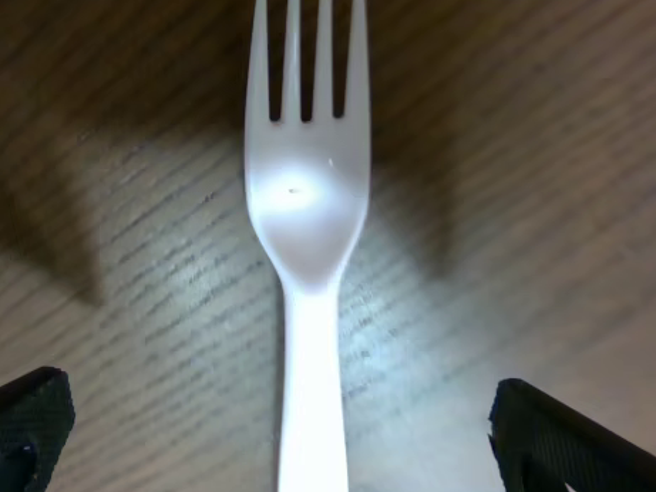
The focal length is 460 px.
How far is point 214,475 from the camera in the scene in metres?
0.14

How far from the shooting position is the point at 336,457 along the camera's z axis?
0.439 ft

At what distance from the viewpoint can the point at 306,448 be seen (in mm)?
130

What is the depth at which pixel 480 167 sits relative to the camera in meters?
0.10

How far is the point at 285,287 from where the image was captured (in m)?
0.11

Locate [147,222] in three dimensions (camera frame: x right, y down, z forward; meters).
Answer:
(-0.040, -0.005, 0.098)

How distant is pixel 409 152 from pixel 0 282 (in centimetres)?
9.7

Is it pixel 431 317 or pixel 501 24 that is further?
pixel 431 317

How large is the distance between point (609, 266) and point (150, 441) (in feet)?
0.43

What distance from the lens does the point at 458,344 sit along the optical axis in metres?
0.13

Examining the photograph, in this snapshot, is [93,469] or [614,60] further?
[93,469]

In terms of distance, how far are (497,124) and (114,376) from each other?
110 millimetres

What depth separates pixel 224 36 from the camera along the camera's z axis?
0.08m

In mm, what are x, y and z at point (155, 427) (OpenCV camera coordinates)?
(-49, 51, 126)

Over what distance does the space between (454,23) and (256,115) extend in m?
0.04

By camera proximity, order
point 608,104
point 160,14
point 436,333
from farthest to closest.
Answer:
point 436,333, point 608,104, point 160,14

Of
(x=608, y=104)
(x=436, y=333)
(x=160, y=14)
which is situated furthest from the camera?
(x=436, y=333)

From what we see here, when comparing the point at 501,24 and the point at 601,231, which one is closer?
the point at 501,24

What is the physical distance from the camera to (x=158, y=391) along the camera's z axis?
12.0 cm

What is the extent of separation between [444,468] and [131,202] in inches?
4.84

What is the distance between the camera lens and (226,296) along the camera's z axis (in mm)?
109

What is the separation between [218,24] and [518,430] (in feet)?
0.30

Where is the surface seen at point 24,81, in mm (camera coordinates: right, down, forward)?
(-58, -31, 81)
